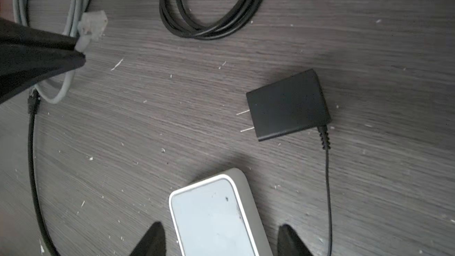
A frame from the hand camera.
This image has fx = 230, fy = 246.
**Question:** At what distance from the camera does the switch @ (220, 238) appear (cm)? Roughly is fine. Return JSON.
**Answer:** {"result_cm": 18}

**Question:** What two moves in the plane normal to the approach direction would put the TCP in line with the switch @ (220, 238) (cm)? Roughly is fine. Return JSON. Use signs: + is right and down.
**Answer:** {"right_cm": 0, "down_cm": 8}

